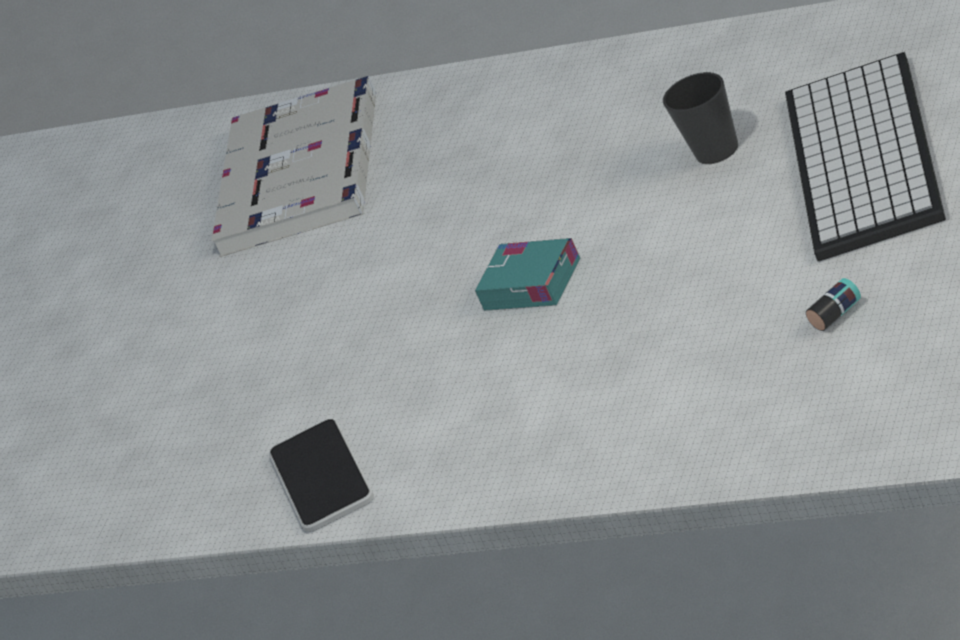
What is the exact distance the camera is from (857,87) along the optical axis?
3723 mm

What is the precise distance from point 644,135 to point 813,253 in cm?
34.5

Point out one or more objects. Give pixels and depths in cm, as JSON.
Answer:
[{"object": "battery", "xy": [833, 304], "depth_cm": 343.5}, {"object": "keyboard", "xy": [863, 157], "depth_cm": 362.4}]

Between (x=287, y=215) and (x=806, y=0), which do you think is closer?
(x=287, y=215)

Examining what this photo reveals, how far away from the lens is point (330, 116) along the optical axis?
405.9 centimetres

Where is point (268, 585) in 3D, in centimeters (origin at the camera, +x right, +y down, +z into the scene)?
(-26.8, 33.6, 463.2)

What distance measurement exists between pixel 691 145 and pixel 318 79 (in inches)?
76.67

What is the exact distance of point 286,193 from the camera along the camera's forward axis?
156.00 inches

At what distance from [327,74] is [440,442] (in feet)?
7.064

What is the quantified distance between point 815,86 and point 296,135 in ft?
2.051

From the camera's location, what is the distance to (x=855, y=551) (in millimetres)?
4260

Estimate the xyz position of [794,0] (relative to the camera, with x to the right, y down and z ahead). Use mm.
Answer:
(454, -461, 5283)

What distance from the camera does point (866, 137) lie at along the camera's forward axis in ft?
11.960

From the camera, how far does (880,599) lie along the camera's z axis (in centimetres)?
417.7

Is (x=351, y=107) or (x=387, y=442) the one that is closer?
(x=387, y=442)

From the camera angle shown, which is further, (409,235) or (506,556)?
(506,556)

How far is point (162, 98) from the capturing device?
18.871ft

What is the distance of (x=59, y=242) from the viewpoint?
410.8 centimetres
